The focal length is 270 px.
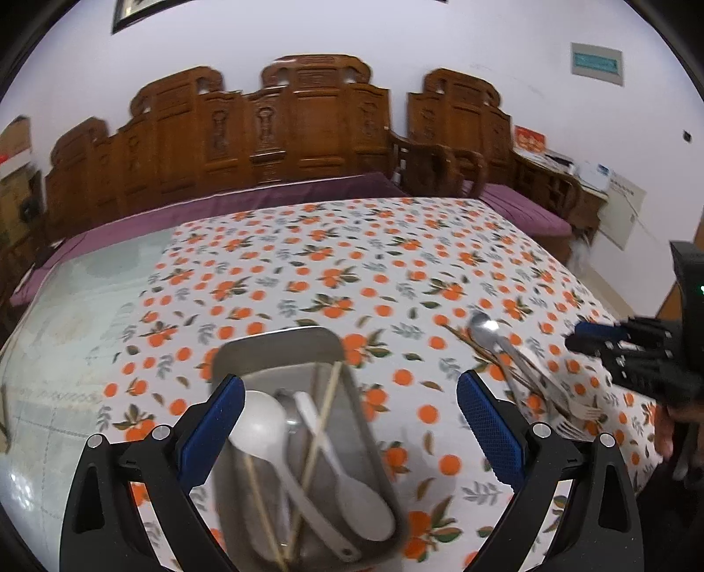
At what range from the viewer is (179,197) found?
1.036 meters

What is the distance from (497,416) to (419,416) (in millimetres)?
177

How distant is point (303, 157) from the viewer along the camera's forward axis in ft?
3.637

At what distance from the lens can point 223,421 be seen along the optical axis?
0.287ft

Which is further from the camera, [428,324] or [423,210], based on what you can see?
[423,210]

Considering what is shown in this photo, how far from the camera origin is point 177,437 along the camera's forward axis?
0.065 m

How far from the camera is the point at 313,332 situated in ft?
0.828

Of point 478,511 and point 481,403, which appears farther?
point 478,511

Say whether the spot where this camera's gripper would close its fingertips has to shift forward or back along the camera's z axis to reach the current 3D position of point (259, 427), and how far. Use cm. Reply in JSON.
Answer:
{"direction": "forward", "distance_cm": 7.0}

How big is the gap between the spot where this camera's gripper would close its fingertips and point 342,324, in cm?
20.0

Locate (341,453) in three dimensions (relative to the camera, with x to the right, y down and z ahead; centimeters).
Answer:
(-0.9, 13.4, 20.9)

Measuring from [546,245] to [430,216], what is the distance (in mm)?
758

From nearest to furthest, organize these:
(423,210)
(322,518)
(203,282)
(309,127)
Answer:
(322,518), (203,282), (423,210), (309,127)

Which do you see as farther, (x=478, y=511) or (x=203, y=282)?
(x=203, y=282)

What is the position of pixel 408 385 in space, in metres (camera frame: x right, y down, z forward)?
(0.059, 0.089, 0.266)

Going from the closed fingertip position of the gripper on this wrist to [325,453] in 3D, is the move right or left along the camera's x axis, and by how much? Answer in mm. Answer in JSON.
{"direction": "left", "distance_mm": 22}

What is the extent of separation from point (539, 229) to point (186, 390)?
1.211m

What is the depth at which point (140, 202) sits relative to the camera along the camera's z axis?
98.2 centimetres

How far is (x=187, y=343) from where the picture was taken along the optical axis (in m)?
0.294

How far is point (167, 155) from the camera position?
0.931 meters

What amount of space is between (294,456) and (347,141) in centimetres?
126.9

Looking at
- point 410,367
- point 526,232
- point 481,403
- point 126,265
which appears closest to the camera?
point 481,403

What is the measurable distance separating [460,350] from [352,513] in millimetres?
218

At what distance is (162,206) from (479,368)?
140.2cm

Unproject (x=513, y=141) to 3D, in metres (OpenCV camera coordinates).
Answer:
(1.008, -0.981, 1.247)

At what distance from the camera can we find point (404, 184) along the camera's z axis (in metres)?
1.049

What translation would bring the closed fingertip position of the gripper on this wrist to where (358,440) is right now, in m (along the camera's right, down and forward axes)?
(0.006, 0.091, 0.088)
